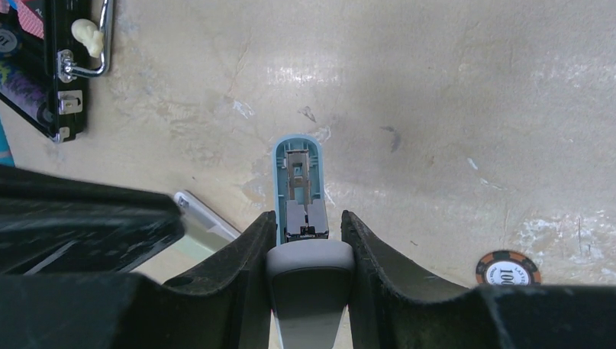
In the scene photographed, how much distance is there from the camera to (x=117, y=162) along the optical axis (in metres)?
0.413

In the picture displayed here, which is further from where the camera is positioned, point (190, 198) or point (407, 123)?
point (190, 198)

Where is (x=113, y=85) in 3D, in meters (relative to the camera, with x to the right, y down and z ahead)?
(-0.218, -0.100, 0.372)

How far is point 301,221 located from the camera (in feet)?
0.412

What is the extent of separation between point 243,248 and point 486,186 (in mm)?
184

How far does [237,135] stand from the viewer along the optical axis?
12.15 inches

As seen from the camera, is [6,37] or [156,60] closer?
[156,60]

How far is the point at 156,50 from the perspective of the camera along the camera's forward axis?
1.066ft

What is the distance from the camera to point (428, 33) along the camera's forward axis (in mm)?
209

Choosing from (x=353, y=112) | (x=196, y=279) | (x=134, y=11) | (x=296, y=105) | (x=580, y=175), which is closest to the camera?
(x=196, y=279)

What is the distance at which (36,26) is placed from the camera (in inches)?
14.49

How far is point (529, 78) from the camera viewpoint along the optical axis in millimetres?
191

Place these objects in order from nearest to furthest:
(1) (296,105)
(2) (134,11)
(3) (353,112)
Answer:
(3) (353,112) → (1) (296,105) → (2) (134,11)

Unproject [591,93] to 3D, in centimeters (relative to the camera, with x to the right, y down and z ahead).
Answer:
(15.7, -4.5, 18.0)

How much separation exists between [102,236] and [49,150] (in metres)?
0.481

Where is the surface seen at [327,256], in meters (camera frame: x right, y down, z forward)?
(0.006, 0.024, 0.096)

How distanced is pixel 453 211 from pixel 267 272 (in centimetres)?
19.2

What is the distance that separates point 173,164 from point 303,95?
18.2 cm

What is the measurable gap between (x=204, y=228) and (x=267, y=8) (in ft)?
0.767

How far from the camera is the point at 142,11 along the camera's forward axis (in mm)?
319

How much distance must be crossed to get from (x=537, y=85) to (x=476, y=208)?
0.086m

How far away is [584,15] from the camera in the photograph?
17.2 centimetres

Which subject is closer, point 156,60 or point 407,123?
point 407,123
